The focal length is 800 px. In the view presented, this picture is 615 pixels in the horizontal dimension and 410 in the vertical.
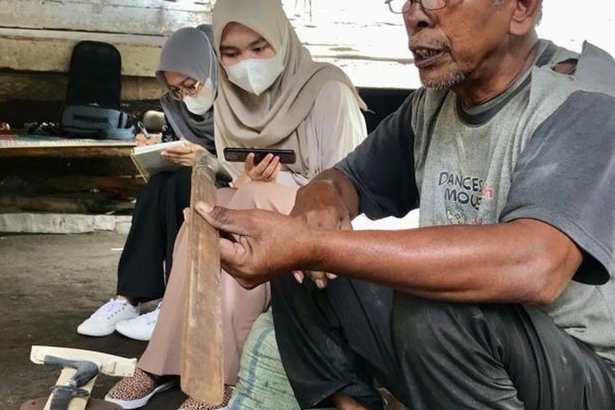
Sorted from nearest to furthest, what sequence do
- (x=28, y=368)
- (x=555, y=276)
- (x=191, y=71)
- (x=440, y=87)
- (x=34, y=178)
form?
(x=555, y=276) < (x=440, y=87) < (x=28, y=368) < (x=191, y=71) < (x=34, y=178)

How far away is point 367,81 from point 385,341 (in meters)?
5.11

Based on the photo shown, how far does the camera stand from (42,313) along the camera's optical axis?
3.69m

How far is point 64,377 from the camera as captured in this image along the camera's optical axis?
1601mm

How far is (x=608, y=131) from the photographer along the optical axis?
1.45 m

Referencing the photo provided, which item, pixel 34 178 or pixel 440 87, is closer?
pixel 440 87

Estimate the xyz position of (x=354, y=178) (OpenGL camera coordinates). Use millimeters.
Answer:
(122, 69, -2082)

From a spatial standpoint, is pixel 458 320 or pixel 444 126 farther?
pixel 444 126

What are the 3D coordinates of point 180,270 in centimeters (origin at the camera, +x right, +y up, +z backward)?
(-41, -21, -256)

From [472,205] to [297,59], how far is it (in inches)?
58.2

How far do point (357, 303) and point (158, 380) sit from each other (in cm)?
112

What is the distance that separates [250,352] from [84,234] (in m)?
3.81

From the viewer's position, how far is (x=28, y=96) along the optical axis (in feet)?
20.6

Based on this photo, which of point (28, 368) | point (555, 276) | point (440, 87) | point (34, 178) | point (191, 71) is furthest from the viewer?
point (34, 178)

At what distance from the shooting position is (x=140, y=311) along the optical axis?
142 inches

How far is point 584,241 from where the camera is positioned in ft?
4.46

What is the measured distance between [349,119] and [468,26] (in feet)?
4.19

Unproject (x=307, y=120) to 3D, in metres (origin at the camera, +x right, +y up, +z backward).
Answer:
(0.00, 0.30, -2.89)

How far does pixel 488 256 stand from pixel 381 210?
0.74 meters

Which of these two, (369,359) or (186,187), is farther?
(186,187)

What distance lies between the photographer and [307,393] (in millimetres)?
1903

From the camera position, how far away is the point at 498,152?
5.32ft

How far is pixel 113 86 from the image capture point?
6.09 meters
